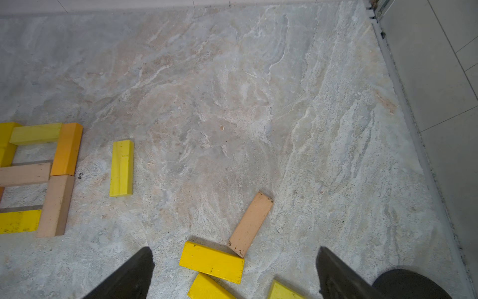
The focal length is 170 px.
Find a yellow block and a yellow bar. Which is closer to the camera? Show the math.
Yellow block: at (201, 259), depth ≈ 24.4 cm
Yellow bar: at (63, 166), depth ≈ 28.8 cm
Depths: 24.4 < 28.8
Answer: yellow block
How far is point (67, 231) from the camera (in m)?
0.27
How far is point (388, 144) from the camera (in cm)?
30.0
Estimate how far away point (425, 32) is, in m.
0.28
